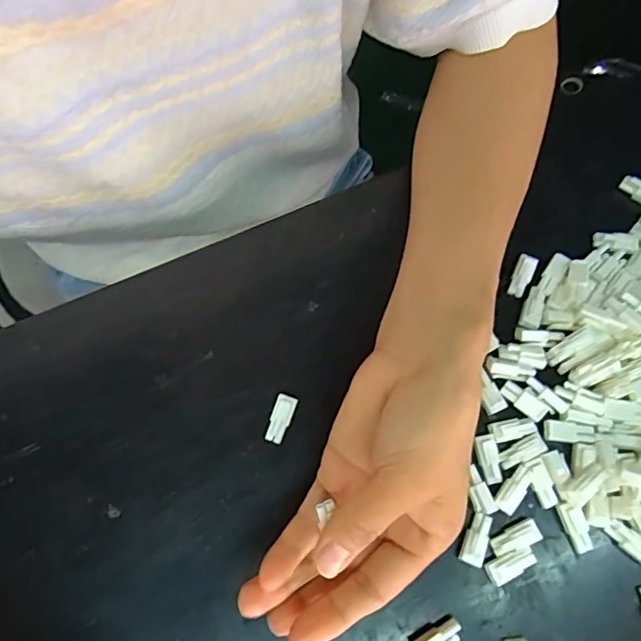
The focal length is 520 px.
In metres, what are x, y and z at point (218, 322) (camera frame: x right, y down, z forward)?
(-0.060, 0.001, 0.302)

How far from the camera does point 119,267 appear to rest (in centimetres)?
42.8

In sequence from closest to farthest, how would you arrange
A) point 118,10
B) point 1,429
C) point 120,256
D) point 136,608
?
point 118,10 → point 136,608 → point 1,429 → point 120,256

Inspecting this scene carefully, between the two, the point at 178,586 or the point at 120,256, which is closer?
the point at 178,586

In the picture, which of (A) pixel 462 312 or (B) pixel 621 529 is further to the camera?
(B) pixel 621 529

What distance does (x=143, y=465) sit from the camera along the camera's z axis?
0.897ft

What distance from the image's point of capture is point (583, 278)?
29.4cm

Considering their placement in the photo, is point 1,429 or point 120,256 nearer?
point 1,429

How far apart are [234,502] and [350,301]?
127 mm

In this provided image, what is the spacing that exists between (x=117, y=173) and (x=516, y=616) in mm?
306

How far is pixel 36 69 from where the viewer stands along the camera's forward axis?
0.22m

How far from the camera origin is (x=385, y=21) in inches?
11.22

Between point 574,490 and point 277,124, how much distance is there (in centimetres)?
25.9

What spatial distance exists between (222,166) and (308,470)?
0.638 feet

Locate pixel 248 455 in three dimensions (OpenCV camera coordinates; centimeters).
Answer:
(-3.8, 7.2, 27.5)

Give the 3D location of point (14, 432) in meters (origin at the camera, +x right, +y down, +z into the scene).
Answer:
(-0.165, 0.060, 0.277)

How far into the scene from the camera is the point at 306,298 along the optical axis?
0.31 metres

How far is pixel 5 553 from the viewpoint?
260 millimetres

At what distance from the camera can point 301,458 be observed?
27.5cm

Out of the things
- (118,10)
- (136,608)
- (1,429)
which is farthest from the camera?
(1,429)

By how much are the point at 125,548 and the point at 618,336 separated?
0.29 meters

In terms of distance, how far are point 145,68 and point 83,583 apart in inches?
9.83

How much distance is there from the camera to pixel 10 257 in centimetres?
57.6
